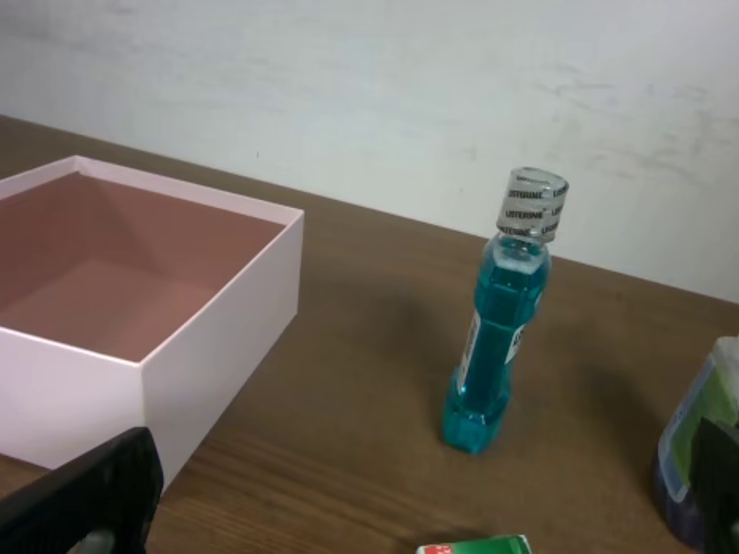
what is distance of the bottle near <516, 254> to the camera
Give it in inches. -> 10.7 inches.
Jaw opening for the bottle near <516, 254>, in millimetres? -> 31 millimetres.
